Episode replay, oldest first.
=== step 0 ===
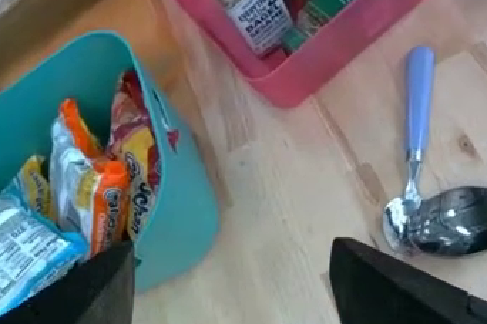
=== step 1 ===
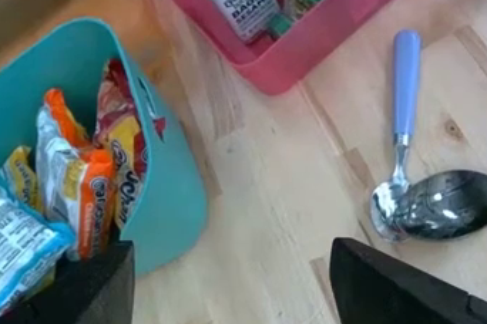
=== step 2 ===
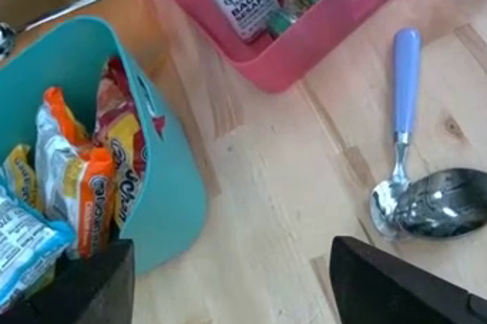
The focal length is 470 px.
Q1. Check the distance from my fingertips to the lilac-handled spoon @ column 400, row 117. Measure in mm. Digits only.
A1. 265

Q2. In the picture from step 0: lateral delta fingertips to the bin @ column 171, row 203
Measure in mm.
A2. left 27

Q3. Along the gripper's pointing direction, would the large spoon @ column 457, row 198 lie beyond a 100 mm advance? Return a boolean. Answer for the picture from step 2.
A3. true

